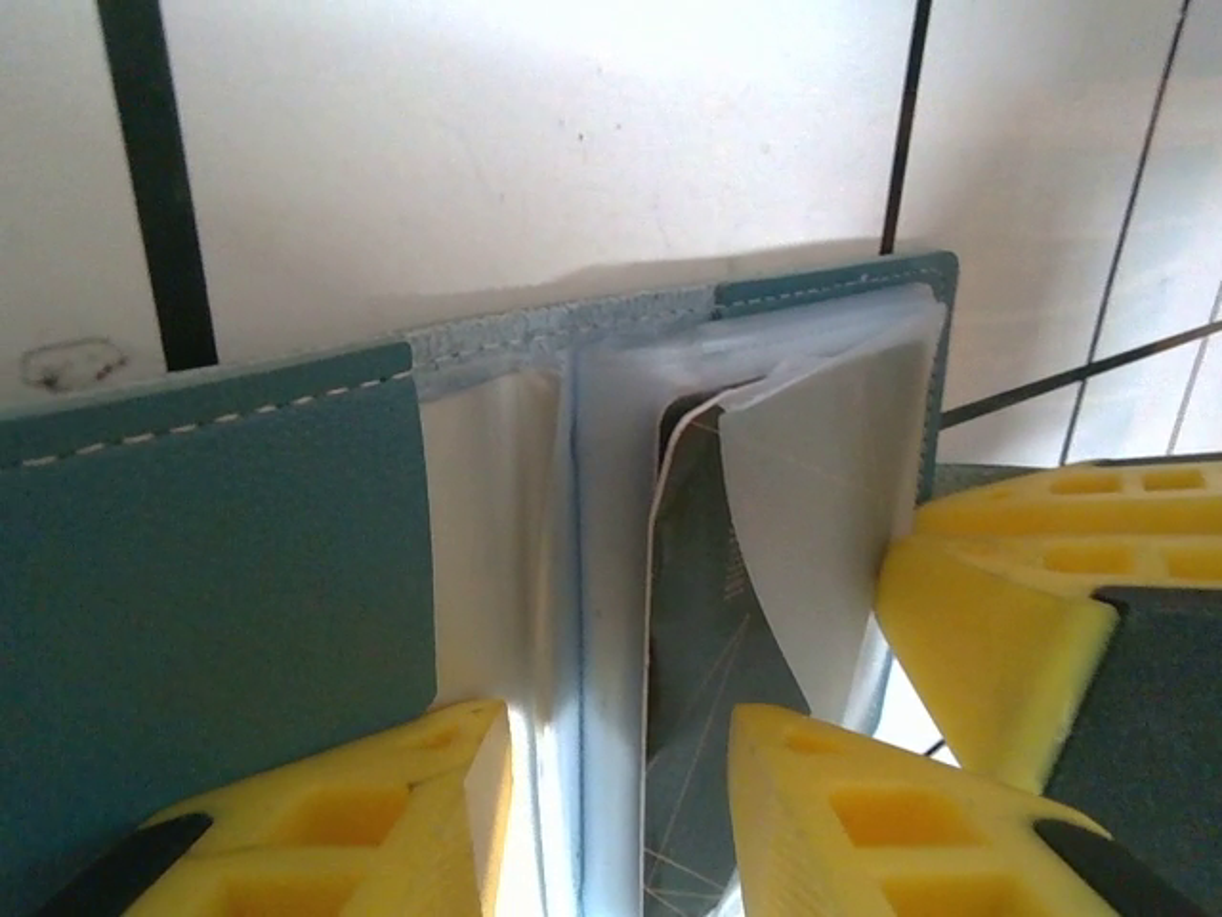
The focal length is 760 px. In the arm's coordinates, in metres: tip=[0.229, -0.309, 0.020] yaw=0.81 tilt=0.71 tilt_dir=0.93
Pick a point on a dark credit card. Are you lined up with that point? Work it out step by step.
Dark credit card: at (736, 640)
Spot straight below the gripper: (604, 726)
Offset right in the picture: about 0.019 m
Offset up in the picture: about 0.007 m
Picture right, in the arm's axes = (cos(yaw), sin(yaw)) = (cos(0.81), sin(0.81)) = (0.689, 0.724)
Picture up, in the arm's axes = (-sin(yaw), cos(yaw)) = (-0.724, 0.689)
Move = offset right * picture right + offset up * picture up = 0.019 * (0.689, 0.724) + 0.007 * (-0.724, 0.689) = (0.008, 0.019) m
Target = tip + move = (0.229, -0.309) + (0.008, 0.019) = (0.237, -0.290) m
Distance to move = sqrt(0.008^2 + 0.019^2) = 0.021 m
Lined up (within 0.02 m)? 0.021 >= 0.02, so no
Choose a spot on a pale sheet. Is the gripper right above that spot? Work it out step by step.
Pale sheet: at (821, 497)
Spot straight below the gripper: (604, 726)
Offset right in the picture: about 0.037 m
Offset up in the picture: about 0.022 m
Picture right, in the arm's axes = (cos(yaw), sin(yaw)) = (cos(0.81), sin(0.81)) = (0.689, 0.724)
Picture up, in the arm's axes = (-sin(yaw), cos(yaw)) = (-0.724, 0.689)
Move = offset right * picture right + offset up * picture up = 0.037 * (0.689, 0.724) + 0.022 * (-0.724, 0.689) = (0.010, 0.042) m
Target = tip + move = (0.229, -0.309) + (0.010, 0.042) = (0.239, -0.267) m
Distance to move = sqrt(0.010^2 + 0.042^2) = 0.043 m
Lined up (within 0.02 m)? 0.043 >= 0.02, so no
